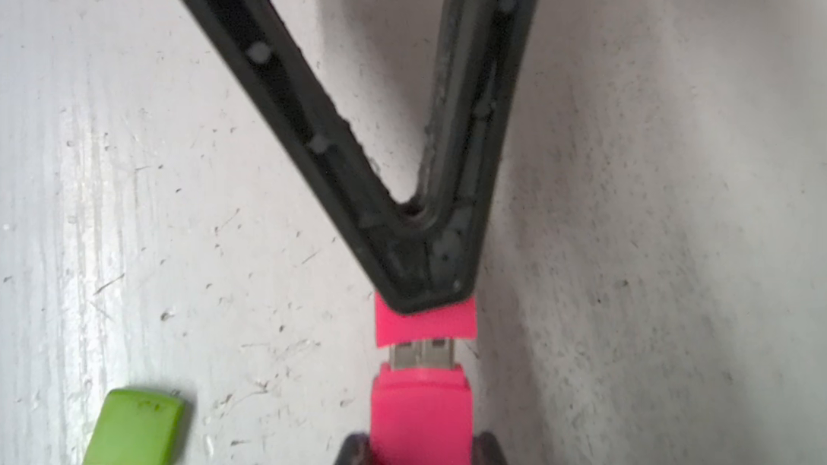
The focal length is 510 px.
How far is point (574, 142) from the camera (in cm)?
17.7
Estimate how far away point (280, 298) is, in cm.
14.9
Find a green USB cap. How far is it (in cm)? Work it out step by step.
Pixel: (131, 444)
Edges: (95, 423), (174, 441)
Size in pixels = √((174 − 95)² + (441 − 423)²) = 81 px
Physical size ≈ 2.0 cm
Distance = focal length × physical size / size in pixels = 510 × 2.0 / 81 = 12.6 cm
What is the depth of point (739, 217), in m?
0.178
